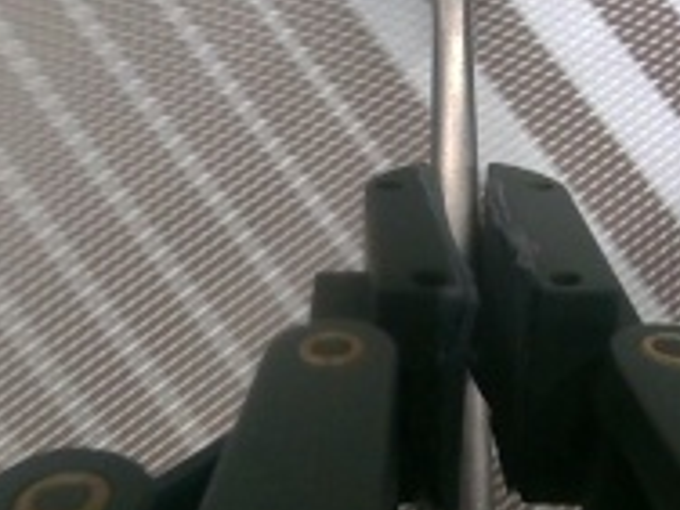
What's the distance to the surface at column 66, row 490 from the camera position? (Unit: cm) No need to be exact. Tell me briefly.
It's 6 centimeters away.
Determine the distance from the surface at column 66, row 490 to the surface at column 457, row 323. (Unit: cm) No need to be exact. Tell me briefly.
I'd say 4 centimeters.
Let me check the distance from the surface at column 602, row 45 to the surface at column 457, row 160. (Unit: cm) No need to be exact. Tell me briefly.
Just about 4 centimeters.
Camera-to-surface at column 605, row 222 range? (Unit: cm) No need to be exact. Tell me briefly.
13 centimeters or so.
